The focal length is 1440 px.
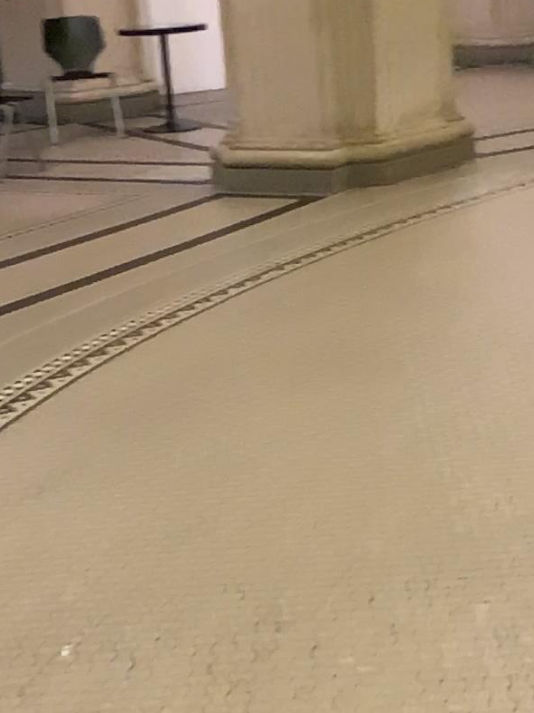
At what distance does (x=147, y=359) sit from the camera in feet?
15.7

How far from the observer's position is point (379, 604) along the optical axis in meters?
2.93

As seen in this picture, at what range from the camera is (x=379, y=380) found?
4.38 m

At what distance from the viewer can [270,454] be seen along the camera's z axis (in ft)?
12.5

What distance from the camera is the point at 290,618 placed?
2.90 m

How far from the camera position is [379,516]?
3.37 meters

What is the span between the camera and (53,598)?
10.1ft
